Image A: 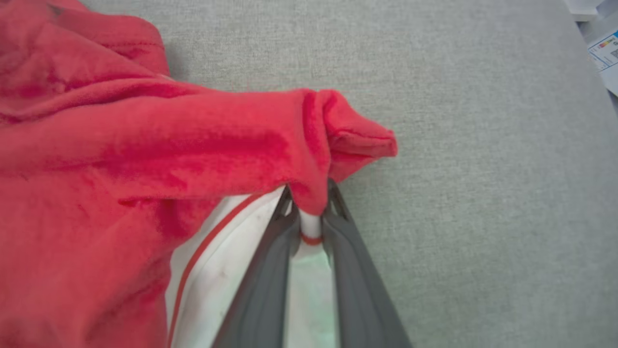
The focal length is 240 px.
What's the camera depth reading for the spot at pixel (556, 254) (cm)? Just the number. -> 13.3
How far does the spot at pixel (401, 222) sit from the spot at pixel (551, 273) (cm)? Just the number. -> 9.7
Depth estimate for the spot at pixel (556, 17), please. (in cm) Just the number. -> 17.6
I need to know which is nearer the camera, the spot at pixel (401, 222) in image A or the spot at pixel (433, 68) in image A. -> spot at pixel (401, 222) in image A
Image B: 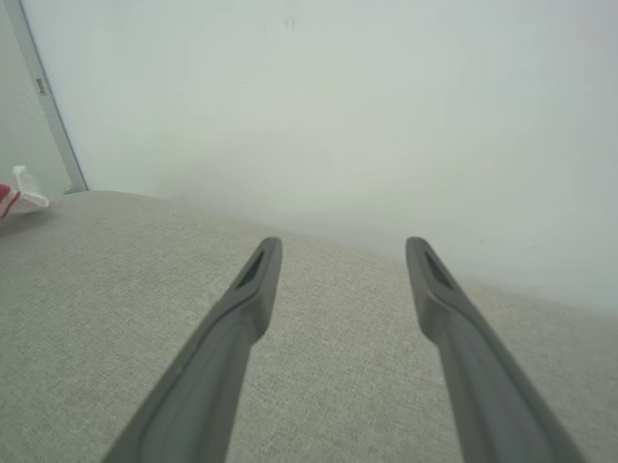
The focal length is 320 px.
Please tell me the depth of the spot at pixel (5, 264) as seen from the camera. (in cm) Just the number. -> 35.8
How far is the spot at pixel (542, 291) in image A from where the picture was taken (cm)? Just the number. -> 12.8
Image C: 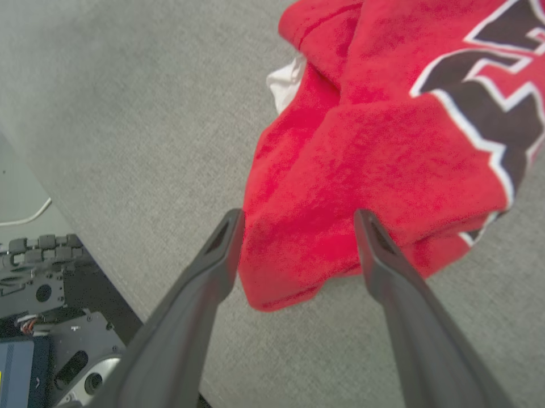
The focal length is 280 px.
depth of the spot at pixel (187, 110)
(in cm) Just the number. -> 19.8
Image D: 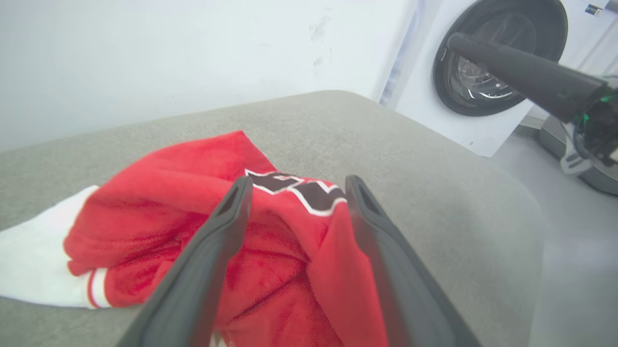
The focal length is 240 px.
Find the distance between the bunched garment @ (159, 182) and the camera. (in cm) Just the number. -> 13.9
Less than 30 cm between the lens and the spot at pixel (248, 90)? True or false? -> False
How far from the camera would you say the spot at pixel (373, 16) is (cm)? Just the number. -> 68.7
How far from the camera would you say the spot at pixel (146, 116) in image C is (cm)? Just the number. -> 20.7
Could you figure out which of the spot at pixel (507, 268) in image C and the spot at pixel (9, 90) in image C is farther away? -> spot at pixel (9, 90) in image C
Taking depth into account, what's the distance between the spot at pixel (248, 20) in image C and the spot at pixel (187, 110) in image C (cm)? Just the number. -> 8.3
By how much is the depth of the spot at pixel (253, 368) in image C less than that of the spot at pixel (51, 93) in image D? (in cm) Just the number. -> 21.2
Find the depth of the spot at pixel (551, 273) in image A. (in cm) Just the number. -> 13.0
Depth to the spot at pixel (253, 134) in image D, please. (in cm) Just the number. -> 35.1
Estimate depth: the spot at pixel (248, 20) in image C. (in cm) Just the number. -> 20.5
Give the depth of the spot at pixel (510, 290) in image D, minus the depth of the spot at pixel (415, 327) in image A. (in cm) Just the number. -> 11.7
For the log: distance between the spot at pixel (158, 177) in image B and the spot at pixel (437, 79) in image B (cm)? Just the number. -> 63.4
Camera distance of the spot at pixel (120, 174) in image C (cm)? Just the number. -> 20.5
